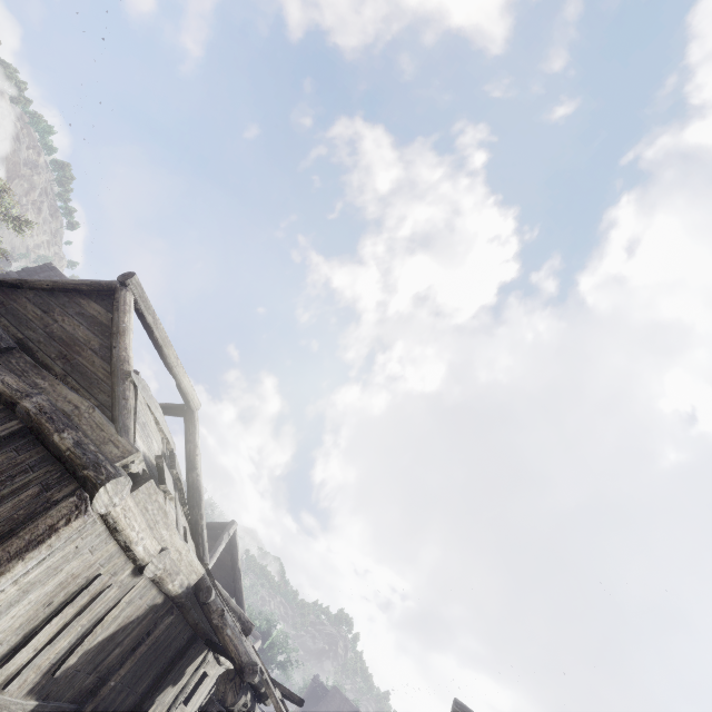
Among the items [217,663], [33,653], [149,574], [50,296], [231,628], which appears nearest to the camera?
[33,653]

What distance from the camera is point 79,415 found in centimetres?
612

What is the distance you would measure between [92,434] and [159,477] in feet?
4.53

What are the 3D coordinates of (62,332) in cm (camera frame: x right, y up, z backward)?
(-642, 52, -780)

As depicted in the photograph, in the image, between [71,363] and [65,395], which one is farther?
[71,363]

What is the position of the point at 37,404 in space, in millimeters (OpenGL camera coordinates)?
(-5407, -821, -6039)

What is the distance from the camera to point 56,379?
6.71m

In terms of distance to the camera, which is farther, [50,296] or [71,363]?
[50,296]

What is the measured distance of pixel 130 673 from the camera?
7.83 metres

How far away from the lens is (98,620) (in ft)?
20.5

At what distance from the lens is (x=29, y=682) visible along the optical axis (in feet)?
17.8

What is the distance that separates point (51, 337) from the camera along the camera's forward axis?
767 centimetres

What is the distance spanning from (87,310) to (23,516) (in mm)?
5179

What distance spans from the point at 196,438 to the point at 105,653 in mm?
5430

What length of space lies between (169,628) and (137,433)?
554 cm

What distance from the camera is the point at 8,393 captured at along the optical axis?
6160 mm

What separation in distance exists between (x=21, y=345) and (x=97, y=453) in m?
3.92

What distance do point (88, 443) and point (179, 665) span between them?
27.0 feet

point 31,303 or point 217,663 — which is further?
point 217,663

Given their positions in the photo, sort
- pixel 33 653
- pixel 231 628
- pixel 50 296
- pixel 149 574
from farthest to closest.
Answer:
pixel 50 296 > pixel 231 628 > pixel 149 574 > pixel 33 653

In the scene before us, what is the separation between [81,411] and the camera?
621 cm

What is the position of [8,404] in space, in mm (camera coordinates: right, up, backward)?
(-5917, -824, -6059)

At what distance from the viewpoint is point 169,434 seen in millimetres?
8523
